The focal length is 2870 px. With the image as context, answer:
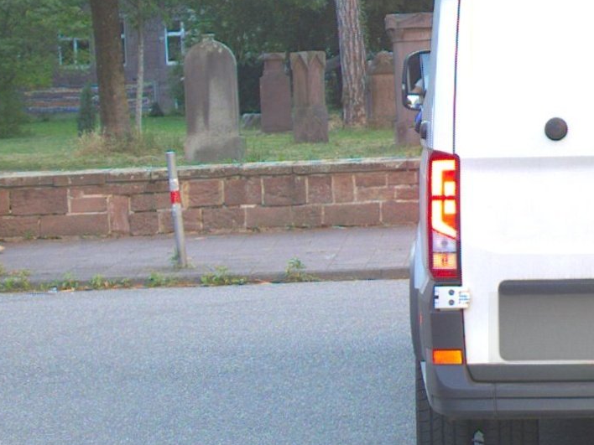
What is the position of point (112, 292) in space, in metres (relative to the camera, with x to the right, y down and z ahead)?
(-1.43, 0.54, 22.48)

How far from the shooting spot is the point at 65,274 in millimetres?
23265

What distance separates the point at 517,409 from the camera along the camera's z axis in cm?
940

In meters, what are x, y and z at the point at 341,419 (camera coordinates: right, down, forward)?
(0.21, 0.89, 13.08)

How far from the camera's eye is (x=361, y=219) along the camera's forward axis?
2589 cm

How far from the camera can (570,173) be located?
30.7 ft

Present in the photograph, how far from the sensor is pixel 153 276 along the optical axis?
75.7ft

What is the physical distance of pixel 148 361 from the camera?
15905 mm

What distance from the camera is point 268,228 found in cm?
2601

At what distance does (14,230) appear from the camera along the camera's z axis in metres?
26.2

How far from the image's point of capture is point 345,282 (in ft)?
73.9
